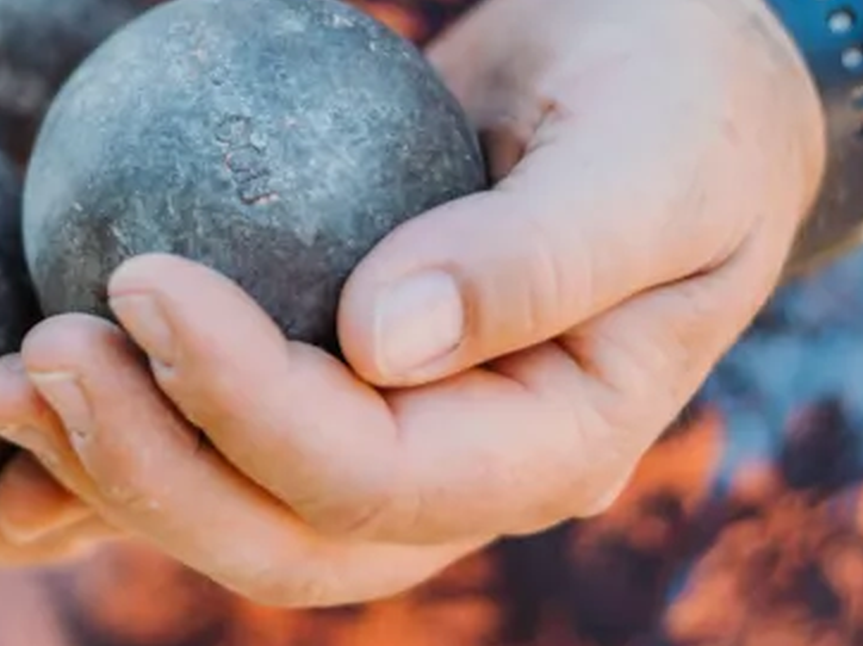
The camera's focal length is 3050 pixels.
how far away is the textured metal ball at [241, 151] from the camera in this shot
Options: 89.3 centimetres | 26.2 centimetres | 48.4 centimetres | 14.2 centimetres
48.4 centimetres
